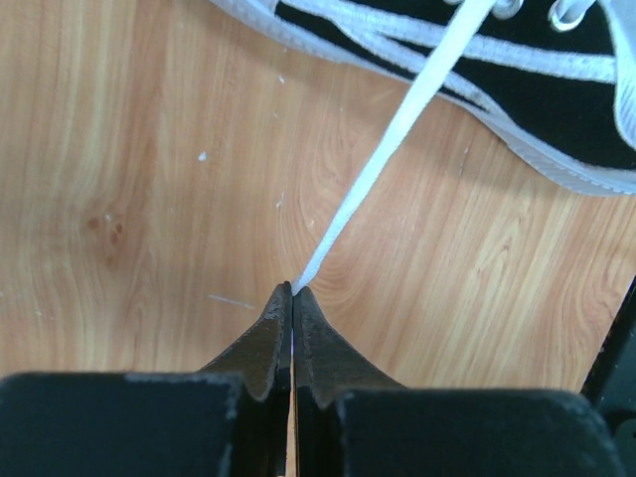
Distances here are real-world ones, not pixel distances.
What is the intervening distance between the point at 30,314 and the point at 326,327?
0.549ft

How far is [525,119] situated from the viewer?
0.142m

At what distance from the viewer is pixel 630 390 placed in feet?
0.864

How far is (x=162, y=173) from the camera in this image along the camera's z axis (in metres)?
0.187

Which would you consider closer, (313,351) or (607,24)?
(313,351)

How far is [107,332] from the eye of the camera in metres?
0.205

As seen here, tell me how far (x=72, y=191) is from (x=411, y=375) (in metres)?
0.194

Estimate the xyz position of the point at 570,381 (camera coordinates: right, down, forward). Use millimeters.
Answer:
(148, 84, 256)

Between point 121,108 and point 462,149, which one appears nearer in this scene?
point 121,108

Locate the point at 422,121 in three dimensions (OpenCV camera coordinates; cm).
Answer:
(4.7, -5.3, 19.8)

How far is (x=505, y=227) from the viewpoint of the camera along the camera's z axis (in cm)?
22.0

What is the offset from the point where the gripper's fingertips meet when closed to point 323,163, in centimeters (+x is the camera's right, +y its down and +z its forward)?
(1.1, -5.3, 4.8)

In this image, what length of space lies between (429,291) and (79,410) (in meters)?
0.208

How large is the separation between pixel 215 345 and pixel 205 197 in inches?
3.01

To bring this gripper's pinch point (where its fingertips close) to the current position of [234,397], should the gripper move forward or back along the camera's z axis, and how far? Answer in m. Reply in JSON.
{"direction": "back", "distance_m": 0.116}

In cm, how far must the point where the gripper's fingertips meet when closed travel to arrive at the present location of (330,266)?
6.5

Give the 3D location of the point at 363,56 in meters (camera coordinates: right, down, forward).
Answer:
(0.015, -0.063, 0.149)

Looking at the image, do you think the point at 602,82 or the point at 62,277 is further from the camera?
the point at 62,277

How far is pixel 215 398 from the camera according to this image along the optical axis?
0.033 m

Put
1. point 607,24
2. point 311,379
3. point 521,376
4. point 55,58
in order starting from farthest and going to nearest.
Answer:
1. point 521,376
2. point 55,58
3. point 607,24
4. point 311,379

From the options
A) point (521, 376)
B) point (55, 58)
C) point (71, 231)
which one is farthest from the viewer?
point (521, 376)

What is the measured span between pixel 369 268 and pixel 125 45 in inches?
5.77

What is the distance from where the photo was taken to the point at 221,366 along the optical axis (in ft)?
0.262

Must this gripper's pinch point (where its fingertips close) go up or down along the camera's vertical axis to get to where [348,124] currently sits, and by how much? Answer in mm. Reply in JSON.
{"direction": "up", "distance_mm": 70}

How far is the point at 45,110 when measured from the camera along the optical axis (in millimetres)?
173

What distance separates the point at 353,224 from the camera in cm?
20.7
